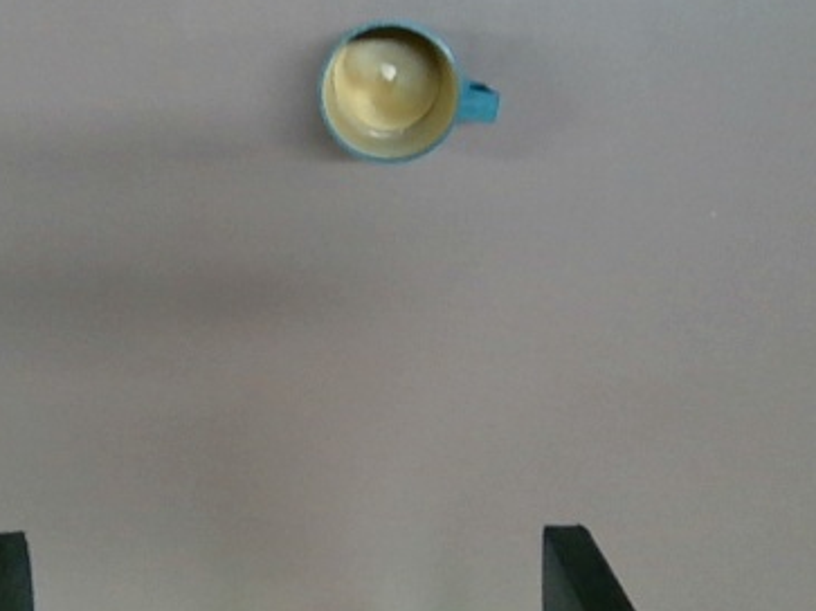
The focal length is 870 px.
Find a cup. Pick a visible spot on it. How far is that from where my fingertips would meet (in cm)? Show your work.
Where the fingertips would meet: pixel (287, 544), depth ≈ 16.4 cm
Cup: pixel (396, 90), depth ≈ 58.7 cm
Forward = object depth - fingertip depth = 58.7 - 16.4 = 42.3 cm
Right of the fingertips ≈ 4.5 cm
Down from the fingertips ≈ -15.2 cm
Distance = sqrt(forward^2 + right^2 + down^2) = sqrt(42.3^2 + 4.5^2 + (-15.2)^2) = 45.2 cm
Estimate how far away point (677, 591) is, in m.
0.676
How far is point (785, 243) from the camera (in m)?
0.603
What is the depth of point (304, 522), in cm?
67.6
